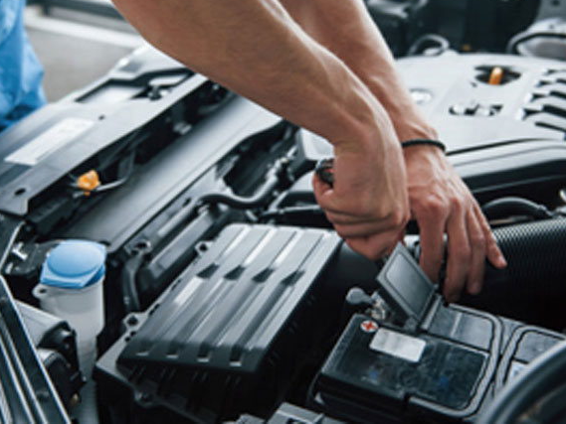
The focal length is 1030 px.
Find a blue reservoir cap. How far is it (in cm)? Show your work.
Position in the image: (74, 264)
Edge pixels: (40, 275), (104, 255)
Size in the image = √((104 − 40)² + (275 − 255)²) = 67 px
True size ≈ 6.7 cm
Depth = focal length × true size ÷ size in the image = 1030 × 6.7 ÷ 67 = 103.0 cm
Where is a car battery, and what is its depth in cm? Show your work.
Position in the image: (422, 354)
Edge pixels: (318, 372), (559, 335)
Size in the image = √((559 − 318)² + (372 − 335)²) = 244 px
True size ≈ 22.2 cm
Depth = focal length × true size ÷ size in the image = 1030 × 22.2 ÷ 244 = 93.7 cm
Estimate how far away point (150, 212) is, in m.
1.218
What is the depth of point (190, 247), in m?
1.198
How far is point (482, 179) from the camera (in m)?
1.206
